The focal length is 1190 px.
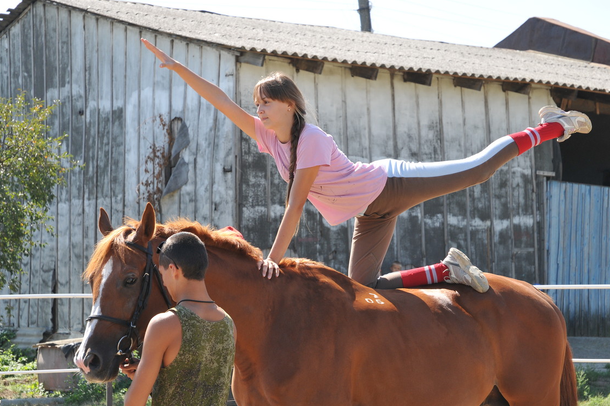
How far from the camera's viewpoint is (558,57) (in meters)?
37.7

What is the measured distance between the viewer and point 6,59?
27413mm

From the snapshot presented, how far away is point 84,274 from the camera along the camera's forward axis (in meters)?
5.79

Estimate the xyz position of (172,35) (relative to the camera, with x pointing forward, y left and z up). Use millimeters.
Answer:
(20715, 2295, 2905)

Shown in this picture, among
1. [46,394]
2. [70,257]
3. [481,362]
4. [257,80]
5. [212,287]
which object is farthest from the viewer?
[70,257]

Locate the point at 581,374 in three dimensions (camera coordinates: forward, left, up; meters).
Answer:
(15.87, -3.68, -2.28)

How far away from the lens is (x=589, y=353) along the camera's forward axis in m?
20.5

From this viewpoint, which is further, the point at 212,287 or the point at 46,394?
the point at 46,394

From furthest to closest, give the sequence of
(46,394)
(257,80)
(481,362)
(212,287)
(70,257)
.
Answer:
(70,257) → (257,80) → (46,394) → (481,362) → (212,287)

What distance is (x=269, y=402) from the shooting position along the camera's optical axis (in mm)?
5752

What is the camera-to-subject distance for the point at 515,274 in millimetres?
23868

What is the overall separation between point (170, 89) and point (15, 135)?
3.71 meters

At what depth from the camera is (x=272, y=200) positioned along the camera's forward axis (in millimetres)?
20347

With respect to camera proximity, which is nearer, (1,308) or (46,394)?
(46,394)

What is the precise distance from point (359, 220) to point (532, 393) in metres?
1.53

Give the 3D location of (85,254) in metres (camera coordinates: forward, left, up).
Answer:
(23.56, 4.32, -1.01)

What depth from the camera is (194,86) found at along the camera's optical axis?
7535 millimetres

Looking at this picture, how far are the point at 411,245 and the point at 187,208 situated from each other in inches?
173

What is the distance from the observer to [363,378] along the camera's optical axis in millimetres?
6182

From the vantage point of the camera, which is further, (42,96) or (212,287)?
(42,96)

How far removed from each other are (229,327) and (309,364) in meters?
0.97

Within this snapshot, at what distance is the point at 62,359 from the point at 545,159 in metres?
12.3

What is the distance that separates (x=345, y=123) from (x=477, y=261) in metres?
4.02
